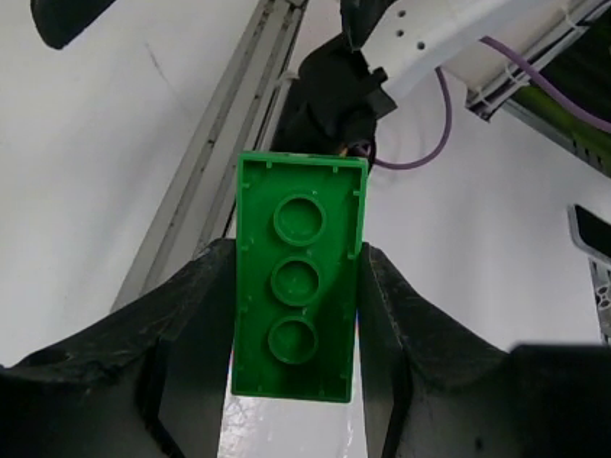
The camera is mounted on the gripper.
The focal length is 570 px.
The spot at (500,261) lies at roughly 700 mm from the camera.
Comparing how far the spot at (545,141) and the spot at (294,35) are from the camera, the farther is the spot at (545,141).
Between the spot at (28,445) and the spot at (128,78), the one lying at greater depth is the spot at (128,78).
